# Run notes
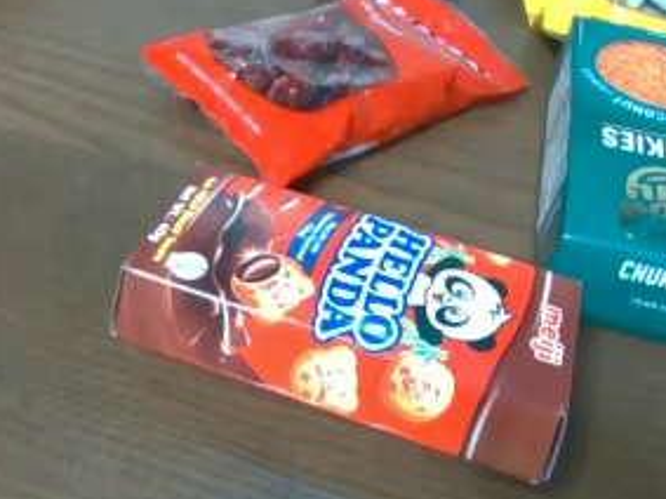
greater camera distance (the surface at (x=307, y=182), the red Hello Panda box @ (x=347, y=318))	The surface at (x=307, y=182)
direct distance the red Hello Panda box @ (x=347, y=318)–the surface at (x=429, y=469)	5.9 cm
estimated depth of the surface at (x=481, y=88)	38.5 cm
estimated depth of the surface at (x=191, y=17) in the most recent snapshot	41.9 cm
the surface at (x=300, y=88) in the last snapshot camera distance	33.0 cm
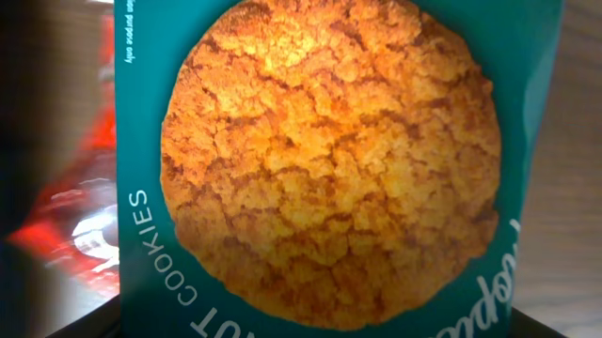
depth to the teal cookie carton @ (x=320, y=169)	6.6 cm
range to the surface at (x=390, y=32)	6.7 cm
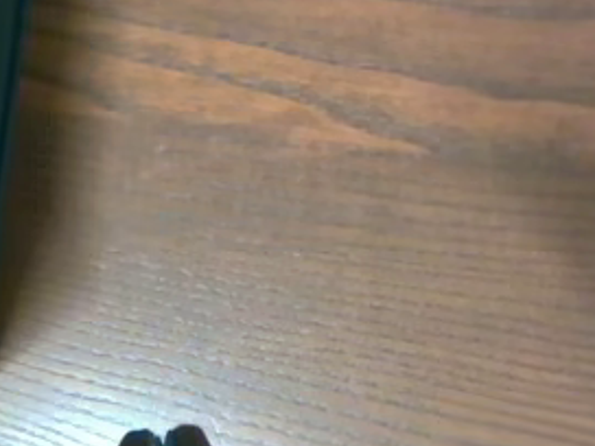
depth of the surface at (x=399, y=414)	21.9 cm
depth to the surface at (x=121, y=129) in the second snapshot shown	6.8 cm
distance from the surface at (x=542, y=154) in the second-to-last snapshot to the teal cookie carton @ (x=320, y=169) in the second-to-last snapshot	21.3 cm
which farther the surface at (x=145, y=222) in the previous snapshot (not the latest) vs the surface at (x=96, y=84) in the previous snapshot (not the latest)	The surface at (x=96, y=84) in the previous snapshot (not the latest)
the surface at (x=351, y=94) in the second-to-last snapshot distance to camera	6.8 cm
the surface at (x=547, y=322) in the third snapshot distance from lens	21.7 cm
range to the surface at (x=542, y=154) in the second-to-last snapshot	20.5 cm
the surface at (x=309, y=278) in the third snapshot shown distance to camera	23.0 cm
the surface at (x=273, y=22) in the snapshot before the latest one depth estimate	7.1 cm
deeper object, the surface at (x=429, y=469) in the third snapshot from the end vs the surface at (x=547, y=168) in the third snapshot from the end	The surface at (x=547, y=168) in the third snapshot from the end
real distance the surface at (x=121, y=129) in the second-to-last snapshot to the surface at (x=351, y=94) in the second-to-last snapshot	5.2 cm
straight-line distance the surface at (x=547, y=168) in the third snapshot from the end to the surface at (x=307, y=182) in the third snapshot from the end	10.6 cm
